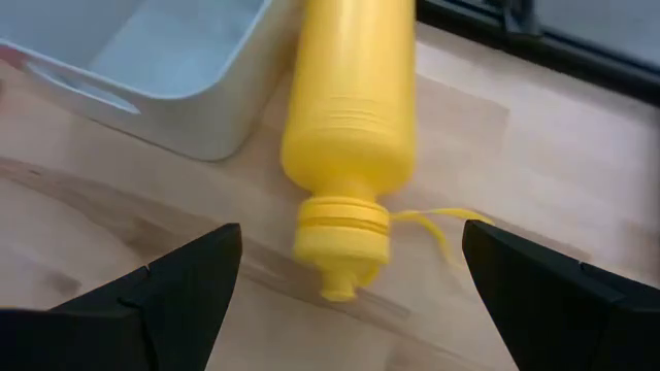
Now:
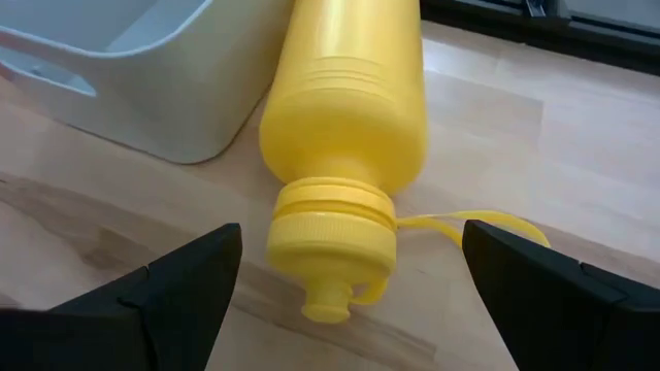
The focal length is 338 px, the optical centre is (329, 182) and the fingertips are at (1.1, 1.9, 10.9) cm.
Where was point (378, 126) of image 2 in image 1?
[380, 156]
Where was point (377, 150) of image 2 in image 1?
[377, 173]
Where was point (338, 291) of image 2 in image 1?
[347, 279]
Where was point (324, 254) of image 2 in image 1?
[338, 256]
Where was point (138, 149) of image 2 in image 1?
[161, 146]
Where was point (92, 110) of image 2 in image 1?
[126, 119]
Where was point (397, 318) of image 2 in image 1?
[383, 290]
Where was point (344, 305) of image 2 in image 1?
[351, 289]
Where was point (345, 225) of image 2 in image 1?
[353, 237]
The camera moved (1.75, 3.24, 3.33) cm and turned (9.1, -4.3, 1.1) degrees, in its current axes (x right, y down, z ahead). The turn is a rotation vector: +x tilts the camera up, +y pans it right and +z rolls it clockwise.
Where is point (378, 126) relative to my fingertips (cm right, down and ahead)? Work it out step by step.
In image 1: (380, 156)
Lens distortion: small
With the camera's turn undone = (380, 156) rotated by (-9.1, 4.3, -1.1) degrees = (406, 209)
Shift in y = 209 - 126 = 83 px
Pixels from centre = 209 - 182 = 27 px
Depth = (focal length · move down - pixels from centre · move ahead) / shift = (338 · 3.24 - 27 · 3.33) / 83 = (1095.12 - 89.91) / 83 = 1005.21 / 83 = 12.1 cm
Right of the camera = (x - centre x) · depth / focal length = (378 - 329) · 12.1 / 338 = 1.8 cm
Down from the camera = (y - centre y) · depth / focal length = (126 - 182) · 12.1 / 338 = -2.0 cm
Offset = (right, down, depth) - fingertips = (1.8, -2.0, 12.1) - (1.1, 1.9, 10.9) = (0.7, -3.9, 1.2) cm
Between the fingers? no
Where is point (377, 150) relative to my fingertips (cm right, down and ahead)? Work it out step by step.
In image 1: (377, 173)
Lens distortion: small
With the camera's turn undone = (377, 173) rotated by (-9.1, 4.3, -1.1) degrees = (404, 226)
Shift in y = 226 - 150 = 76 px
Pixels from centre = 226 - 182 = 44 px
Depth = (focal length · move down - pixels from centre · move ahead) / shift = (338 · 3.24 - 44 · 3.33) / 76 = (1095.12 - 146.52) / 76 = 948.6 / 76 = 12.5 cm
Right of the camera = (x - centre x) · depth / focal length = (377 - 329) · 12.5 / 338 = 1.8 cm
Down from the camera = (y - centre y) · depth / focal length = (150 - 182) · 12.5 / 338 = -1.2 cm
Offset = (right, down, depth) - fingertips = (1.8, -1.2, 12.5) - (1.1, 1.9, 10.9) = (0.7, -3.1, 1.6) cm
Between the fingers? no
